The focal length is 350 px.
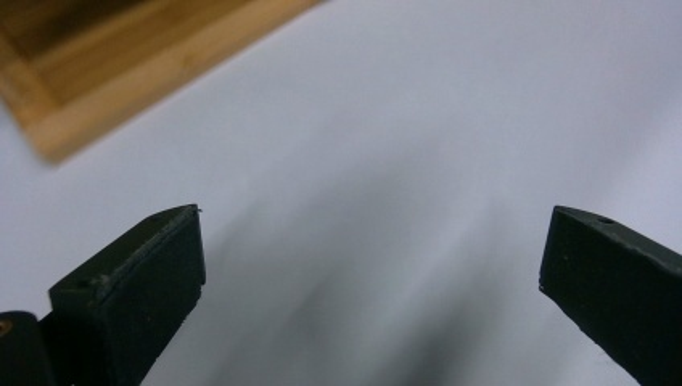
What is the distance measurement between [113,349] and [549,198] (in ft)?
0.53

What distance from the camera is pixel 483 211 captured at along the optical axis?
150mm

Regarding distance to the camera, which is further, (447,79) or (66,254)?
(447,79)

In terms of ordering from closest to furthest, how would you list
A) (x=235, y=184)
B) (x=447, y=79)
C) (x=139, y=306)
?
(x=139, y=306), (x=235, y=184), (x=447, y=79)

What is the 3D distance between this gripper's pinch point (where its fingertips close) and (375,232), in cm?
3.5

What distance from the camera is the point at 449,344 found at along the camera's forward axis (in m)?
0.13

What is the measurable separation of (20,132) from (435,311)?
0.709 ft

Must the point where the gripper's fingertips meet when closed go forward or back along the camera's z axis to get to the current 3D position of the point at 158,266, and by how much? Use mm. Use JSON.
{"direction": "back", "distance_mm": 44}

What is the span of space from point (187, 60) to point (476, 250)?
17.0 cm

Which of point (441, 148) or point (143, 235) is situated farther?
point (441, 148)

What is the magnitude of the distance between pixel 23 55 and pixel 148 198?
0.402ft

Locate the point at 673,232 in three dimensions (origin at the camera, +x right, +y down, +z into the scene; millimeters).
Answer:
(136, 16, 142)

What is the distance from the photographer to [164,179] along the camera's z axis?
16.2cm

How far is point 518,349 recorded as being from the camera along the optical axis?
0.12 m

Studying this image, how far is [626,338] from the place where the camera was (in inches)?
2.62

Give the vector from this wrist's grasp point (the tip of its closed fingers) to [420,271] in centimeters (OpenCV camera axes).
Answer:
(2.2, 2.4, 2.6)

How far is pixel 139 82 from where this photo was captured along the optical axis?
0.18m

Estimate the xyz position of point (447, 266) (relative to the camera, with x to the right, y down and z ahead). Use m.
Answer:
(0.043, 0.029, 0.140)

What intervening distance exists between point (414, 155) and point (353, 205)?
39mm

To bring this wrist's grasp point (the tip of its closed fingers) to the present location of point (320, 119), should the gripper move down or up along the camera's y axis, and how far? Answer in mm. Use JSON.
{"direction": "up", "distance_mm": 44}

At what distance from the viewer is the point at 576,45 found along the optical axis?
0.644 feet

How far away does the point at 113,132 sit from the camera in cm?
17.2

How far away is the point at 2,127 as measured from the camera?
0.18m

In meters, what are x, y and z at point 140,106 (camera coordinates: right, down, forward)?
(-0.100, -0.043, 0.174)

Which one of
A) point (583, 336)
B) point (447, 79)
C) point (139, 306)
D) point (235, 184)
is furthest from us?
point (447, 79)

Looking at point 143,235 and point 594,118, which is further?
point 594,118

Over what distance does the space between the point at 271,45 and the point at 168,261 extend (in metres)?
0.16
